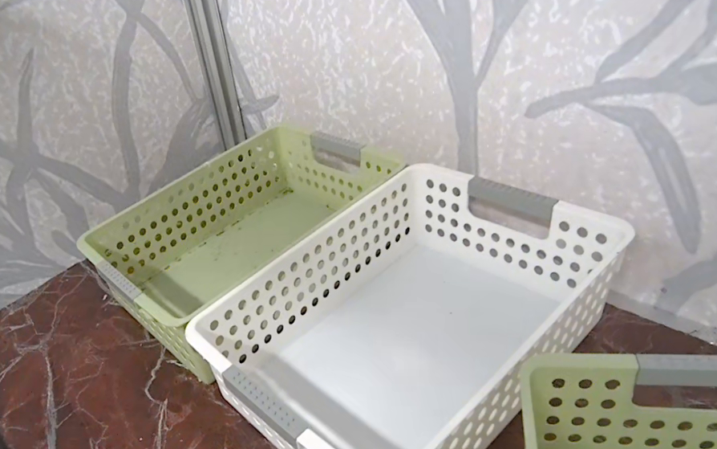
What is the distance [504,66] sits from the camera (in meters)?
0.535

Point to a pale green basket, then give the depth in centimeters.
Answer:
(243, 189), 67.8 centimeters

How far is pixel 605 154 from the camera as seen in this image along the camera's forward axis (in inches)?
19.99

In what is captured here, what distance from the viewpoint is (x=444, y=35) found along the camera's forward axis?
56.1 cm

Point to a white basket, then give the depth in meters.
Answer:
(560, 239), 0.493 meters

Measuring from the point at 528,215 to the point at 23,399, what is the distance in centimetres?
49.9

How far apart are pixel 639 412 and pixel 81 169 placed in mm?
663

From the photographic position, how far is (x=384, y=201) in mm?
547

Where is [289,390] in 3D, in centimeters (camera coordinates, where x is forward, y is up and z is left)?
(44.5, -13.3, 6.1)

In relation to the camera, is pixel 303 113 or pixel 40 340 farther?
pixel 303 113

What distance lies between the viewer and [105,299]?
58.1 centimetres

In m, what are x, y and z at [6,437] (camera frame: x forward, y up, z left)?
(0.431, -0.180, 0.322)

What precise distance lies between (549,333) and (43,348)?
19.09 inches

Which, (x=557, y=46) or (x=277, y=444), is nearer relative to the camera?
(x=277, y=444)

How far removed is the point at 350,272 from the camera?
21.03 inches

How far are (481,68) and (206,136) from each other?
0.443m

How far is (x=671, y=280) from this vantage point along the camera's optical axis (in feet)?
1.680

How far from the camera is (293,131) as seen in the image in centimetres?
67.8

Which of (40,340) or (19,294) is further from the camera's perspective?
(19,294)
